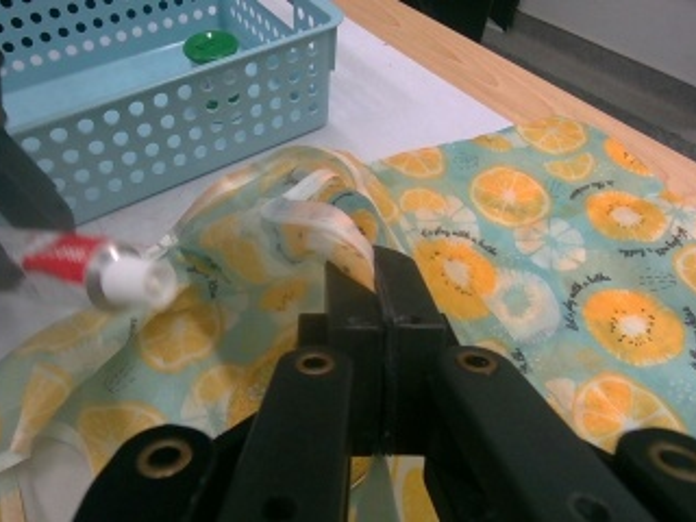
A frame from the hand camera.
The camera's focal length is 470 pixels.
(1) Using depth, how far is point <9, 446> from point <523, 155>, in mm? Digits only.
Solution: 341
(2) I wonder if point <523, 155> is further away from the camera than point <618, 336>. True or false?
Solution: true
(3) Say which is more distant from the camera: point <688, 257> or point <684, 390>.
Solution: point <688, 257>
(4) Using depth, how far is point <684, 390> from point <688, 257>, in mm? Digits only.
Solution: 84
